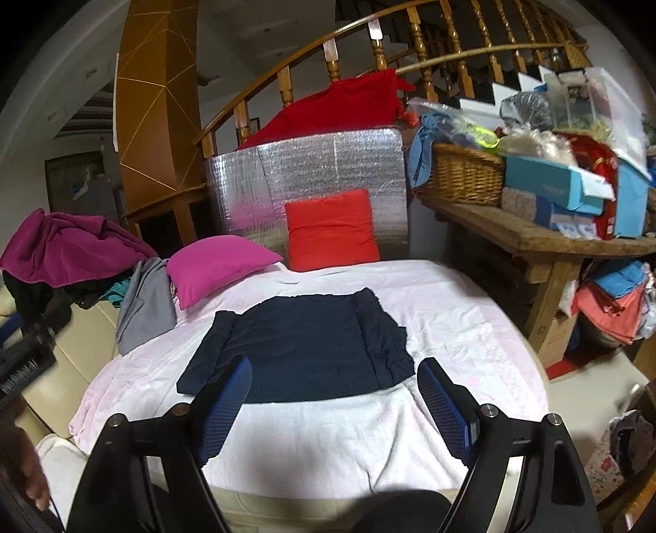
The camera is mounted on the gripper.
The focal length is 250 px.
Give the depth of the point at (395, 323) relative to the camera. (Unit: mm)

around 550 millimetres

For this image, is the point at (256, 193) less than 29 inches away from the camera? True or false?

false

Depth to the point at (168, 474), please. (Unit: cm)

around 4.3 centimetres

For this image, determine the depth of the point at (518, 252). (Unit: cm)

around 47.0 centimetres

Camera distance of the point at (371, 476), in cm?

around 30.7 centimetres

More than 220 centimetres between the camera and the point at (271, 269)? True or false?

false

